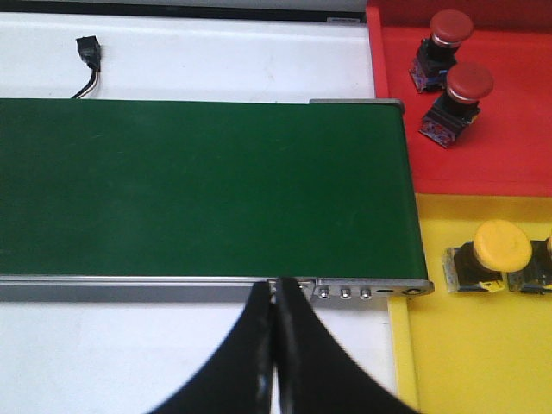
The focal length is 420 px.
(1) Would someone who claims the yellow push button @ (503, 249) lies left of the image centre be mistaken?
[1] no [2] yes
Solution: 2
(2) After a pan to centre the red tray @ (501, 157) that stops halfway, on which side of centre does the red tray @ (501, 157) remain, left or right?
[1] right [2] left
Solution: 1
